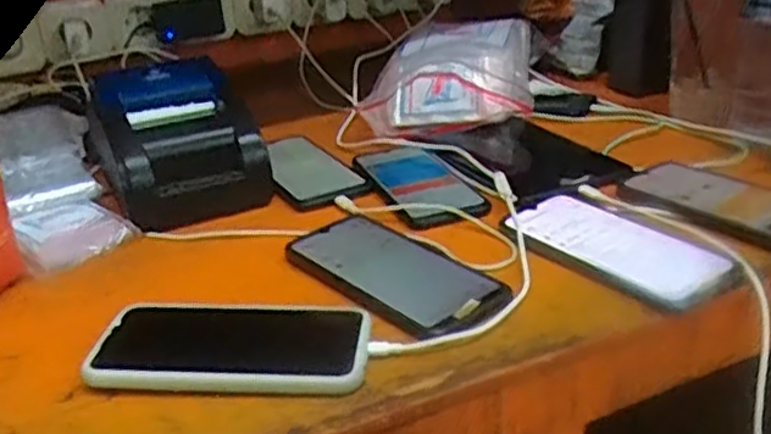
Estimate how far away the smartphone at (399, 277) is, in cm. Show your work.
Edges: (306, 236), (483, 321)
Actual size parallel to the image plane: about 14.5 cm
Apparent size = sqrt((483 - 306)^2 + (321 - 236)^2) = 196 px
Focal length: about 790 px
Depth = focal length * actual size / apparent size = 790 * 14.5 / 196 = 58.4 cm
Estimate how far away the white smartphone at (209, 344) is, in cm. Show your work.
Edges: (93, 344), (367, 352)
Actual size parallel to the image plane: about 17.4 cm
Apparent size = sqrt((367 - 93)^2 + (352 - 344)^2) = 274 px
Depth = focal length * actual size / apparent size = 790 * 17.4 / 274 = 50.2 cm
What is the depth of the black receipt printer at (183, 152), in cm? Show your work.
Edges: (98, 163), (255, 123)
Actual size parallel to the image plane: about 15.0 cm
Apparent size = sqrt((255 - 98)^2 + (163 - 123)^2) = 162 px
Depth = focal length * actual size / apparent size = 790 * 15.0 / 162 = 73.1 cm
